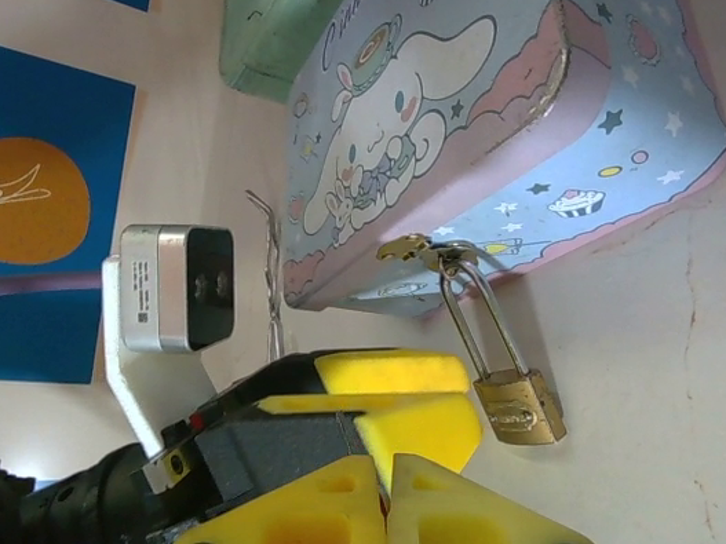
How far are the padlock at (517, 408) and the tin at (491, 112) from each other? In centimeters, please.
10.6

Find the distance between pixel (110, 232) and the camera. In centimeters, please.
74.2

What's the distance to the tin at (491, 112) from the camera position? In centimeters, please.
14.0

What depth would a depth sensor at the camera report for the padlock at (517, 408)? In centimeters, please.
19.1

Give the depth of pixel (670, 243) relative to the camera. In centimeters, please.
16.8

For this image, determine the depth of pixel (77, 501). In centimeters, please.
19.1

Pixel (393, 208) and pixel (398, 467): which of them is farther from the lens?
pixel (393, 208)

